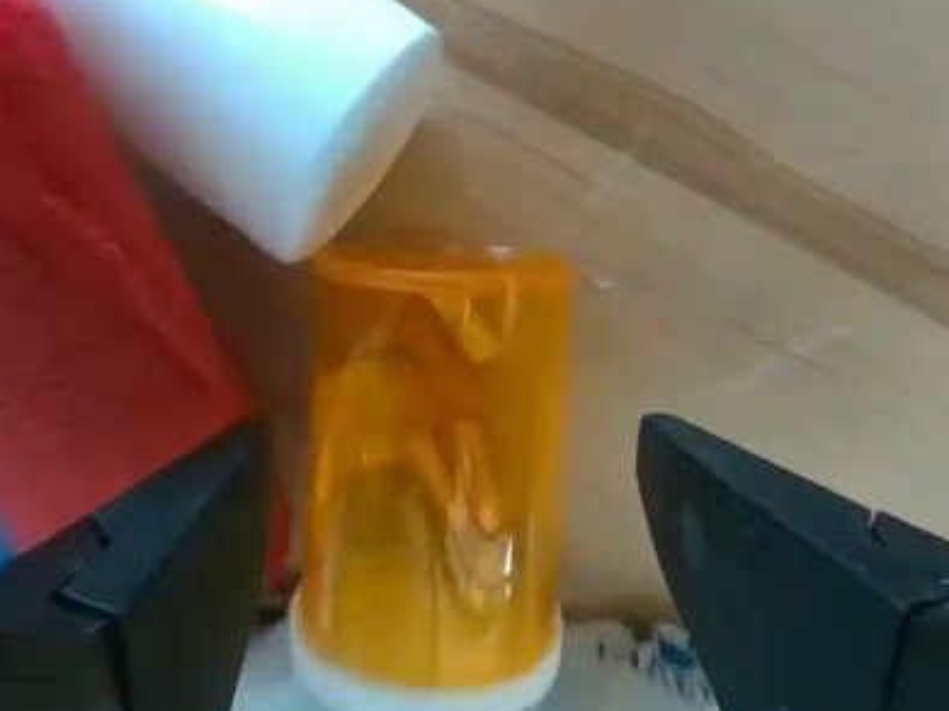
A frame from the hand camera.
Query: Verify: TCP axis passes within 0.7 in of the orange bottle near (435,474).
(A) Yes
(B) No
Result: A
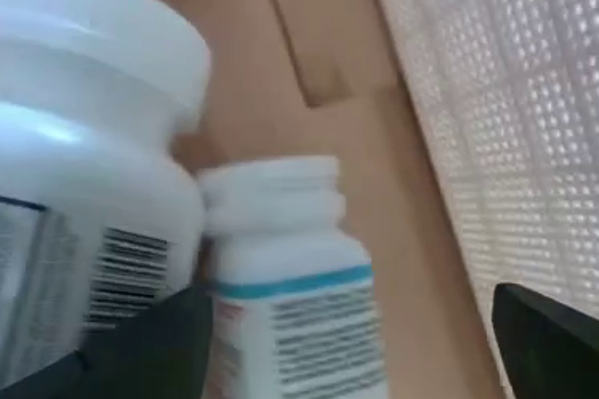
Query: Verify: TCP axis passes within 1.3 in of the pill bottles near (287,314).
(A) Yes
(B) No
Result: A
